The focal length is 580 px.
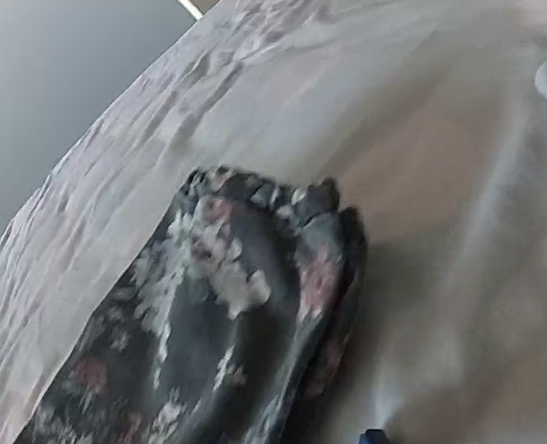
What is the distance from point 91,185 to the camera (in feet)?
2.038

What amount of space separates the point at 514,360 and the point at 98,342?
0.624 feet

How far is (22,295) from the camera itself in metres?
0.519

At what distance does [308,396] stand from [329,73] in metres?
0.246

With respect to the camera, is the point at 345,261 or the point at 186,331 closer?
the point at 345,261

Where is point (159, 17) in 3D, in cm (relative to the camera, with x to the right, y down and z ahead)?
(-34.5, -62.7, 166.7)

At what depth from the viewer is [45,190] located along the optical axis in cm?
86.6

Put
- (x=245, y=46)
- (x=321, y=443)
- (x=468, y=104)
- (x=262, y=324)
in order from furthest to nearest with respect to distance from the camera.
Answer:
(x=245, y=46)
(x=468, y=104)
(x=262, y=324)
(x=321, y=443)

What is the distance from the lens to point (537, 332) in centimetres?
14.2

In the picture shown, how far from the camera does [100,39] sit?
63.81 inches

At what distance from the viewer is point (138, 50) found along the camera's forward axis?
5.466 ft

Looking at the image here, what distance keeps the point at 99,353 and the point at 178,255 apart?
0.059 m

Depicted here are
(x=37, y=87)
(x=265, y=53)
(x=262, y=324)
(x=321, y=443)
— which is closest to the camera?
(x=321, y=443)

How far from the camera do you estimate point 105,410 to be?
0.786ft

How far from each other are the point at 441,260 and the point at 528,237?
0.031 m

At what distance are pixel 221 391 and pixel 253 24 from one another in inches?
20.65

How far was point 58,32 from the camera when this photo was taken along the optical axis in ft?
5.158

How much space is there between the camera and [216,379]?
20.1 cm

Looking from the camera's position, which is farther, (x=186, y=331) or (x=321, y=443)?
(x=186, y=331)

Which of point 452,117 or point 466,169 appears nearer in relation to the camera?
point 466,169

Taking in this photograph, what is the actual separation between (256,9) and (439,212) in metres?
0.575

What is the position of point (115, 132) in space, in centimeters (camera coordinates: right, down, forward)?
(-21.2, -12.4, 75.9)

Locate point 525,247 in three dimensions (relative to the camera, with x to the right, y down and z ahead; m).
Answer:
(0.076, 0.006, 0.163)
